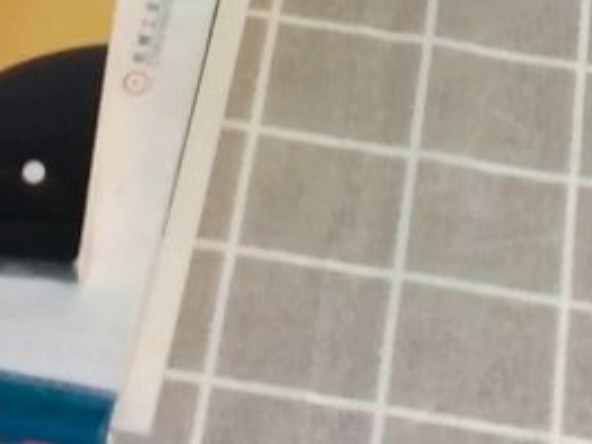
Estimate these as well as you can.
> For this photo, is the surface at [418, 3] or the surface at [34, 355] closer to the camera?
surface at [34, 355]
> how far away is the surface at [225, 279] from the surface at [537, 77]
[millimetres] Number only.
117
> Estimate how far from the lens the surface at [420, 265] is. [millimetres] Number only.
395
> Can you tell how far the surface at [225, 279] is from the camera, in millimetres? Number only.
389
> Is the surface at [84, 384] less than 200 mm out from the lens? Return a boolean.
False
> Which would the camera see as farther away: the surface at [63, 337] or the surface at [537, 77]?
surface at [537, 77]
